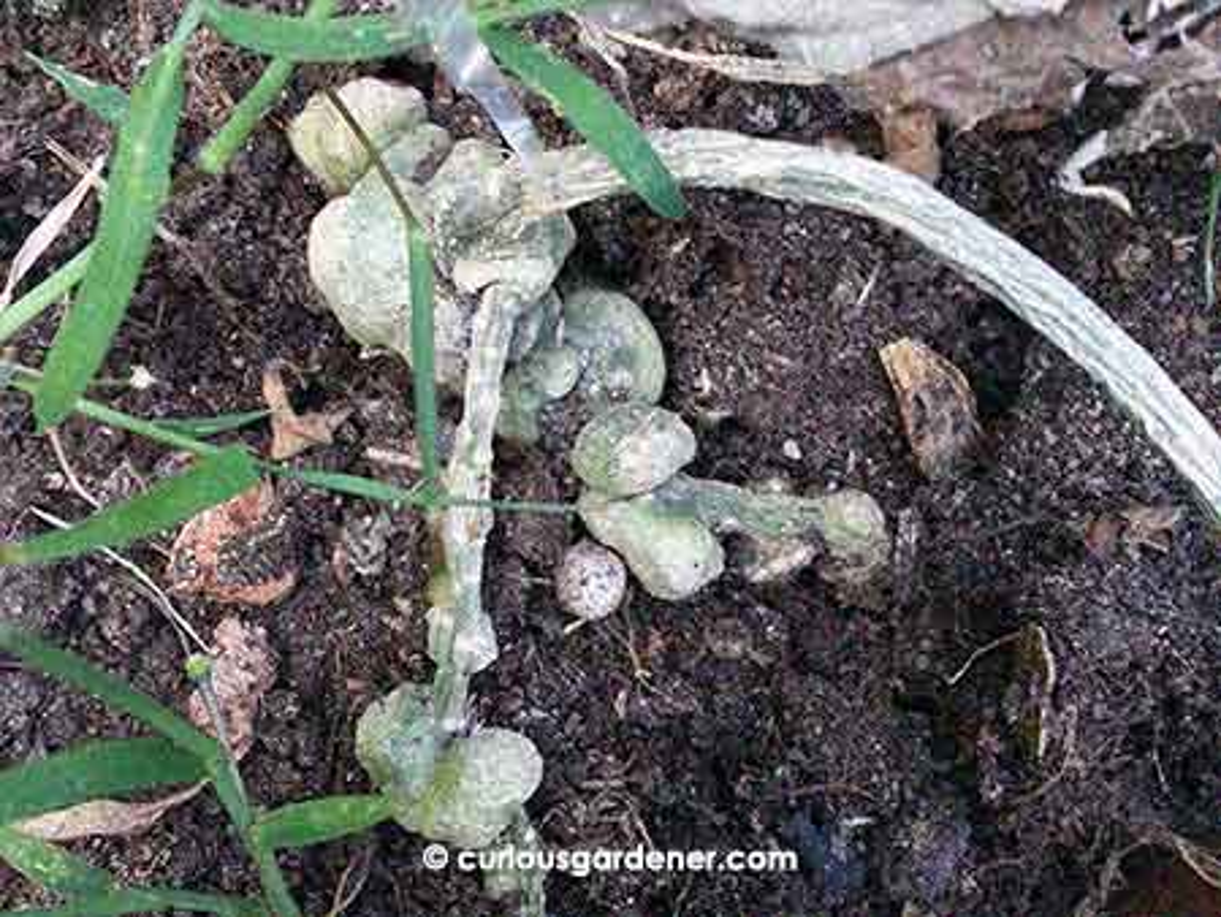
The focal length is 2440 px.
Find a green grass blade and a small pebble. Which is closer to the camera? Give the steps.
Green grass blade: at (118, 237), depth ≈ 38.9 cm
Small pebble: at (590, 581), depth ≈ 47.0 cm
Depths: 38.9 < 47.0
Closer to the camera: green grass blade
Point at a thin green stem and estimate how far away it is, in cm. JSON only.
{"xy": [416, 297], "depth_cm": 42.5}
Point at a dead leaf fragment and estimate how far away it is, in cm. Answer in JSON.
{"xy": [104, 817], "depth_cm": 46.4}
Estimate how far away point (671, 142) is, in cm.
46.5
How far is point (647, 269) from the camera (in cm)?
49.0
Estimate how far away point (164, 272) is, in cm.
49.4
